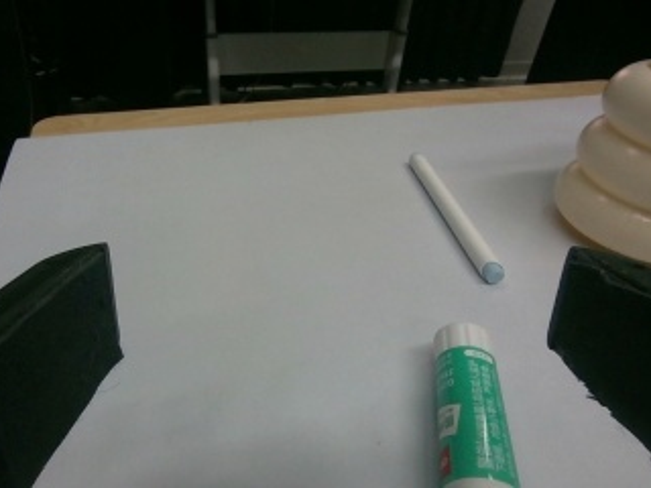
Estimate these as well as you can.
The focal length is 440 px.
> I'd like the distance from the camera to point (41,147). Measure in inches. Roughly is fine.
13 in
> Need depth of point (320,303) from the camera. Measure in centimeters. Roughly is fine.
23 cm
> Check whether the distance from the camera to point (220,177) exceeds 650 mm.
No
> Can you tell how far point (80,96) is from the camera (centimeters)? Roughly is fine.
173 cm
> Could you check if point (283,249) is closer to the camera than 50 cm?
Yes
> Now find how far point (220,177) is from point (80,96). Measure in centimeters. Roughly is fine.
178 cm
